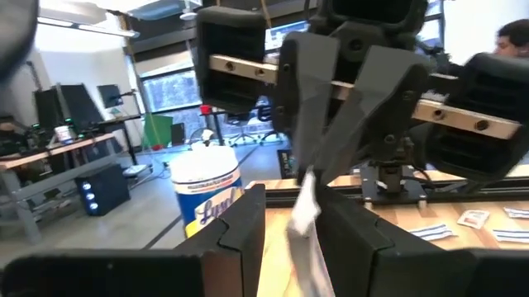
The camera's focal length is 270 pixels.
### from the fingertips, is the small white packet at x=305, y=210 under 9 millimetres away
no

